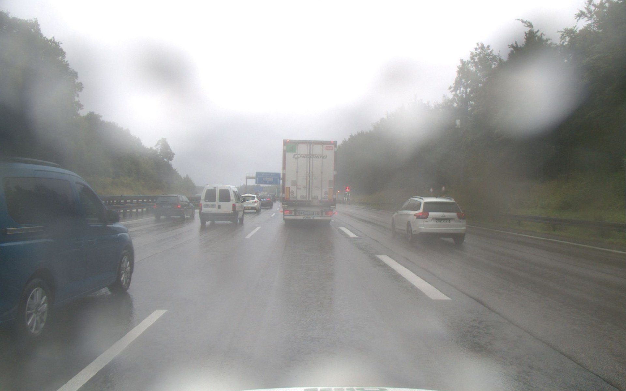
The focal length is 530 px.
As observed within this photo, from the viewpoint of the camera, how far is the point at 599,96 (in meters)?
32.4

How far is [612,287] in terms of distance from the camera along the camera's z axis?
29.7ft

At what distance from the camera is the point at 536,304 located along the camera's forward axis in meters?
7.60

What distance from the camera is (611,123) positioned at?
31.8 meters

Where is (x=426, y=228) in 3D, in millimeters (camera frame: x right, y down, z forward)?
(3278, 1042, 15940)

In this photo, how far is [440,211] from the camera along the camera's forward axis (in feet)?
52.3

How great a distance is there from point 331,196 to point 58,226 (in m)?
19.5

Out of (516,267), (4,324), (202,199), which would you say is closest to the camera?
(4,324)

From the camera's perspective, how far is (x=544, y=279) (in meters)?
9.80

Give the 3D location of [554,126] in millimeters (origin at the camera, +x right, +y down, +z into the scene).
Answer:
(17579, -4649, 39111)

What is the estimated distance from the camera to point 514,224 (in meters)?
29.0

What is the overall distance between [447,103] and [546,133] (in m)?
15.0

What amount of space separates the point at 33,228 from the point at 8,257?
669 millimetres

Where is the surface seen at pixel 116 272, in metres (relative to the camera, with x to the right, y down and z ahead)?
(-2.86, 1.09, 7.47)

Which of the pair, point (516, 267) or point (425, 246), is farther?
point (425, 246)

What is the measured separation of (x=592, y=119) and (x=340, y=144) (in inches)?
830

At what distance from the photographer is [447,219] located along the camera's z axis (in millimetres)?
15868

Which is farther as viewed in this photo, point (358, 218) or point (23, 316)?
point (358, 218)

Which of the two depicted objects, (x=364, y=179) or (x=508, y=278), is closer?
(x=508, y=278)

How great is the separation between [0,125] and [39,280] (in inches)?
3190

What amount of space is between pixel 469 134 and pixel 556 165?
323 inches

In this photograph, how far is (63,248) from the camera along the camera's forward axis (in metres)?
5.73

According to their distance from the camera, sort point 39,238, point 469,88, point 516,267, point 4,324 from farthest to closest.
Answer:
point 469,88 → point 516,267 → point 39,238 → point 4,324
